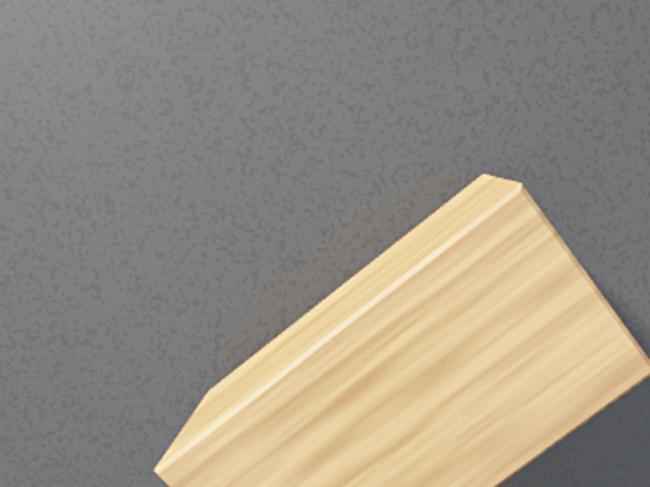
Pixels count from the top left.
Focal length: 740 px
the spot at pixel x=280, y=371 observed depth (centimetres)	16
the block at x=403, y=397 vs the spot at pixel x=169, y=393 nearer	block at x=403, y=397
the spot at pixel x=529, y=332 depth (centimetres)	15
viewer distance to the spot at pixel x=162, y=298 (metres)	0.22
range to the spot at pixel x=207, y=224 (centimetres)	22
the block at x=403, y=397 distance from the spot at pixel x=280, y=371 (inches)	1
